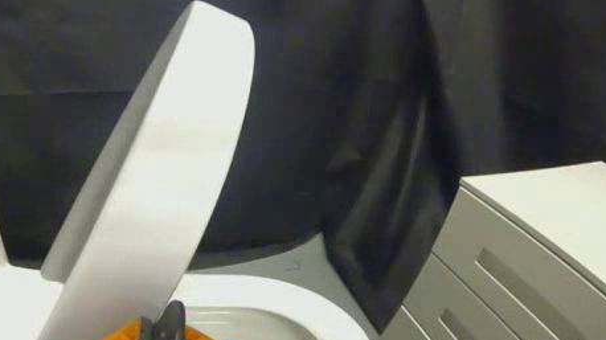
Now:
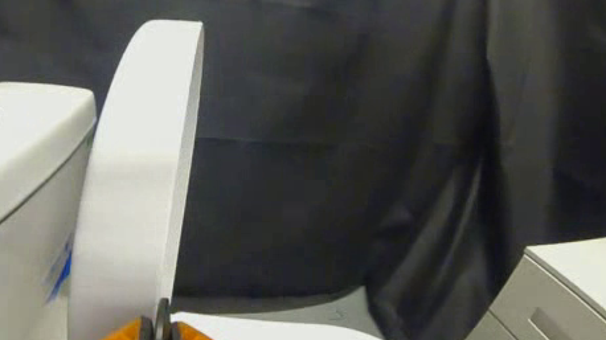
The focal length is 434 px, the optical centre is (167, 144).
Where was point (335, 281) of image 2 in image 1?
[287, 229]
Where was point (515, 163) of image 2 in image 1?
[459, 94]
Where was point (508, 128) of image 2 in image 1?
[448, 59]
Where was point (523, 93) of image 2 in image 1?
[460, 22]
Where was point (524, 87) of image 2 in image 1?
[461, 16]
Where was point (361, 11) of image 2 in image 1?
out of view
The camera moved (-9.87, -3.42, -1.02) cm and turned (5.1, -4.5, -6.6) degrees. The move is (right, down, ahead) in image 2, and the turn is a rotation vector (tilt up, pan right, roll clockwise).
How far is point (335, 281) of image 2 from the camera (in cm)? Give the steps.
Match in image 1: (287, 229)
Lens distortion: too large to triangulate
Estimated depth ≈ 127.3 cm
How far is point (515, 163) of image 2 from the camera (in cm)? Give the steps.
Match in image 1: (459, 94)
Lens distortion: too large to triangulate
Estimated depth ≈ 90.4 cm
